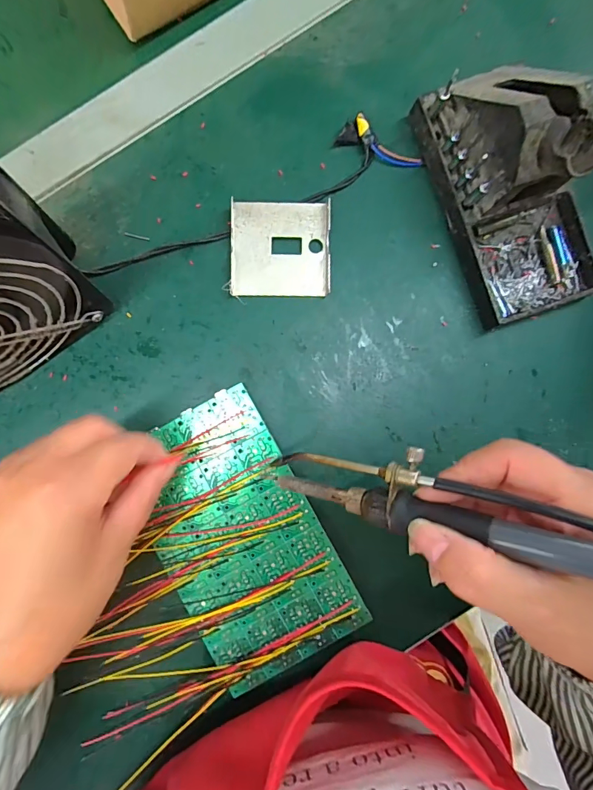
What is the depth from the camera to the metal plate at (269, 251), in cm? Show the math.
Opposite edges: (230, 248), (329, 248)
True size across the view ≈ 6.9 cm
Size in pixels = 329 − 230 = 99 px
Focal length ≈ 400 px
Distance = focal length × true size / size in pixels = 400 × 6.9 / 99 = 27.9 cm
